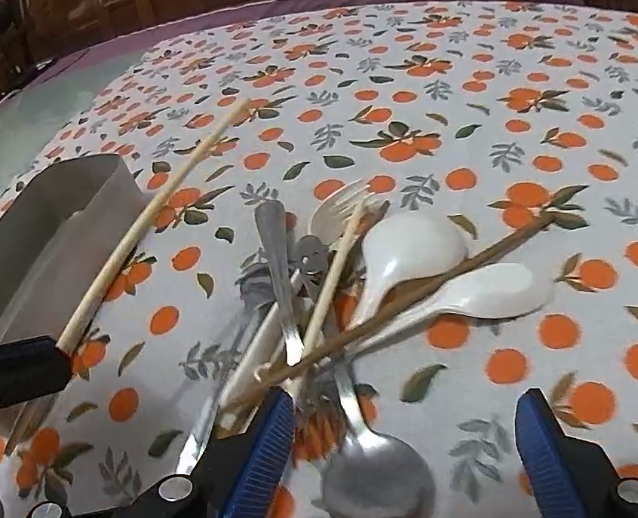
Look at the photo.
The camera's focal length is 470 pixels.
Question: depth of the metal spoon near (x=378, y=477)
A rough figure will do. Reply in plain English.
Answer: Its depth is about 0.17 m.

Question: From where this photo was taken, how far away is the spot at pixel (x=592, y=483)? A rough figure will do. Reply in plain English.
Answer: I'd estimate 0.07 m.

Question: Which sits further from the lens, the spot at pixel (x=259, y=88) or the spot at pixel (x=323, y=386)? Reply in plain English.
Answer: The spot at pixel (x=259, y=88) is farther.

